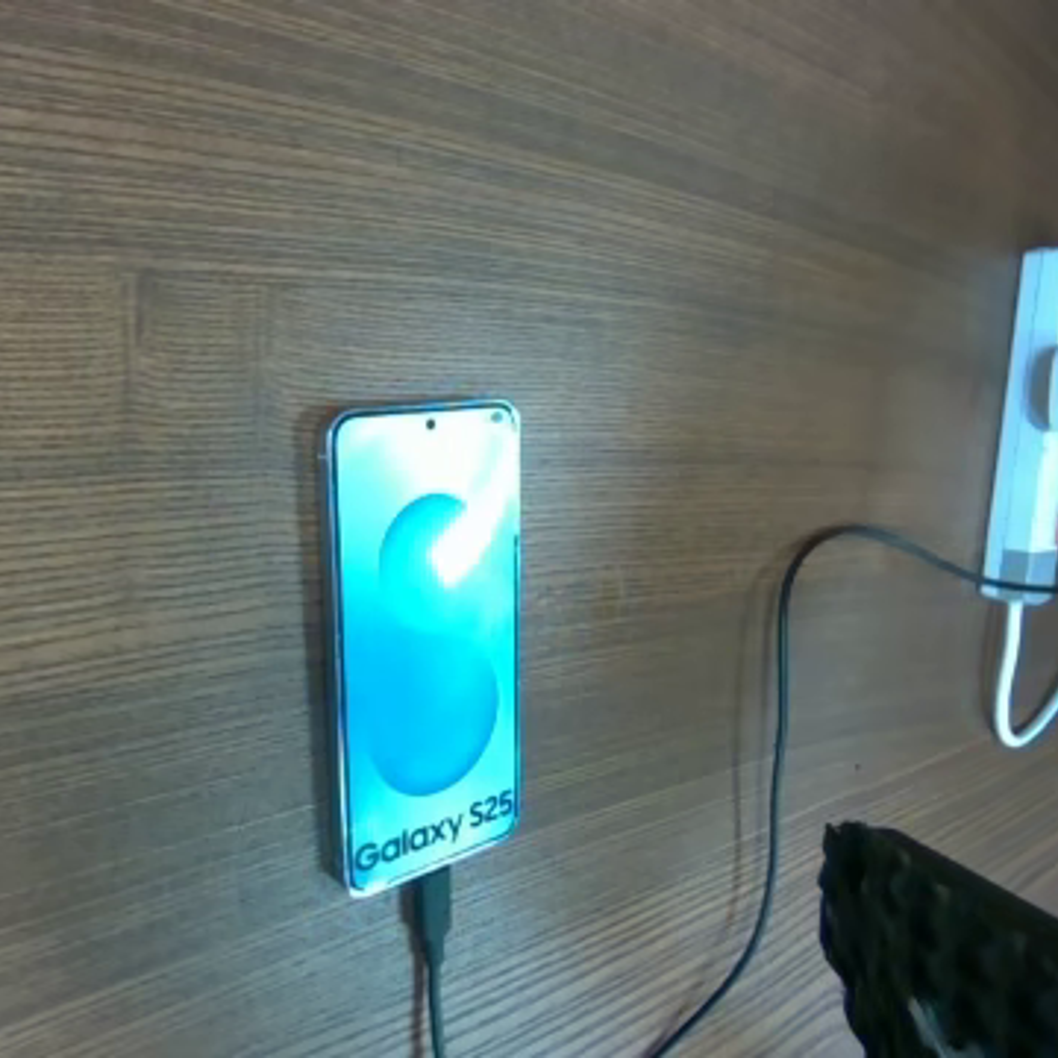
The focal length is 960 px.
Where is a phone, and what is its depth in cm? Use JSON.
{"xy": [418, 459], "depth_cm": 27.6}
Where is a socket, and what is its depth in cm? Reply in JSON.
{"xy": [1027, 527], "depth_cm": 54.9}
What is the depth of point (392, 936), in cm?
30.6
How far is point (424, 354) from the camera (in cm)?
28.4
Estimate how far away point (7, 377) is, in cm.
21.4
